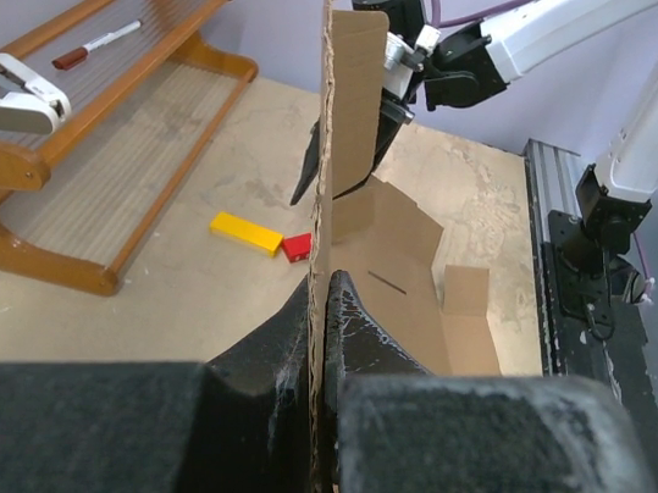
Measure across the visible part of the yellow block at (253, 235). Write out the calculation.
True size: about 8.9 cm
Edge pixels: (213, 219), (279, 246)
Size in pixels = sqrt((279 - 213)^2 + (246 - 219)^2) = 71 px
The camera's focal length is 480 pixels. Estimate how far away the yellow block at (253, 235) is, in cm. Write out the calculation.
Distance = focal length * true size / size in pixels = 480 * 8.9 / 71 = 60.2 cm
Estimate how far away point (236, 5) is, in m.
0.838
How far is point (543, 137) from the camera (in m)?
0.888
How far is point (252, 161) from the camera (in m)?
0.693
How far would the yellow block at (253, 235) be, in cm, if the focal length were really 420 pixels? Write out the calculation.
Distance = focal length * true size / size in pixels = 420 * 8.9 / 71 = 52.6 cm
